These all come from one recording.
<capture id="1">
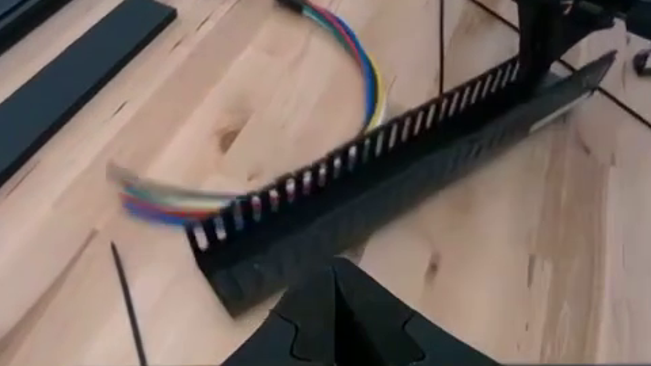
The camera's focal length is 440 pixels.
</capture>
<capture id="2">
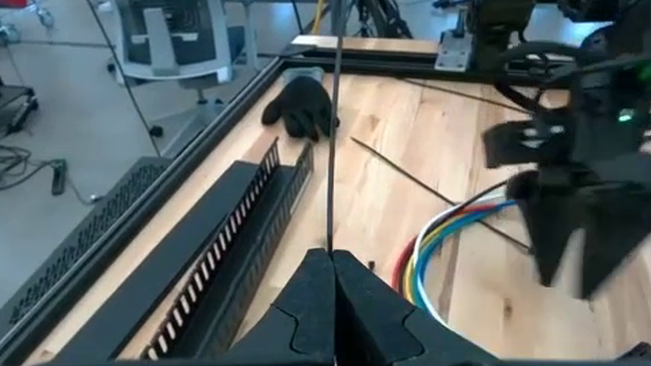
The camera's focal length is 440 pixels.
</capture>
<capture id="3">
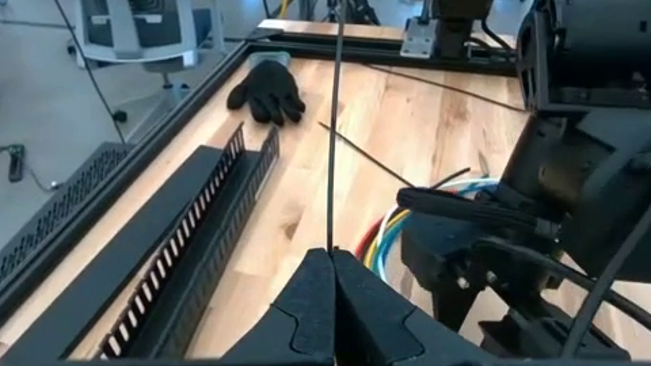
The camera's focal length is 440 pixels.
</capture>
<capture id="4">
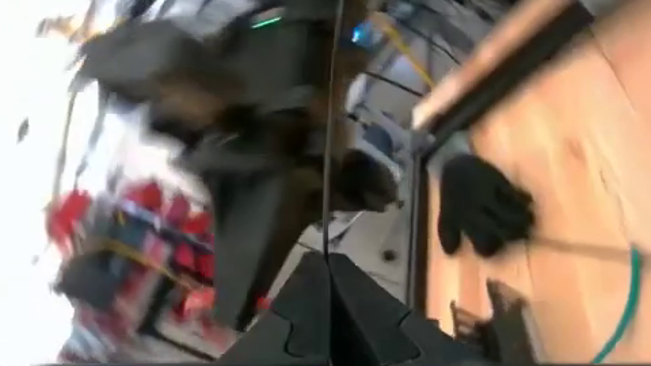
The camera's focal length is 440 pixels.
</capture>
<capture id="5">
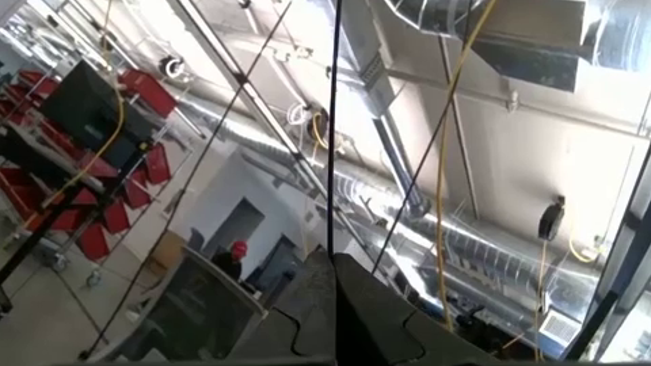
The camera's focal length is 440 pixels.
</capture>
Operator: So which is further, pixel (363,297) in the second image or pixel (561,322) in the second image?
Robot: pixel (561,322) in the second image
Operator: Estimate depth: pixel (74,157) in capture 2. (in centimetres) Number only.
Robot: 219.4
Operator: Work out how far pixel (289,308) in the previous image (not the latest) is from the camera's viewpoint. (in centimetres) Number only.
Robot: 7.2
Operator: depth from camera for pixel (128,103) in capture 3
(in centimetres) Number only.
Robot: 230.2
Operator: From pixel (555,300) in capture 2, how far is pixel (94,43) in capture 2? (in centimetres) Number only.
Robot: 395.1
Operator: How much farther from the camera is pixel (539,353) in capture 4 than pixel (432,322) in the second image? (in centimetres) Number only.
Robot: 30.0
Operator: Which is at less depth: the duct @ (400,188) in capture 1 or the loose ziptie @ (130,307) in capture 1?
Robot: loose ziptie
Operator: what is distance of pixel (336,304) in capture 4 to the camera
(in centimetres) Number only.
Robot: 8.0
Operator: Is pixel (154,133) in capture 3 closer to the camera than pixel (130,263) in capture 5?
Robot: yes
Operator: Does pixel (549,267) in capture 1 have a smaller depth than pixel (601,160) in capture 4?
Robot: yes
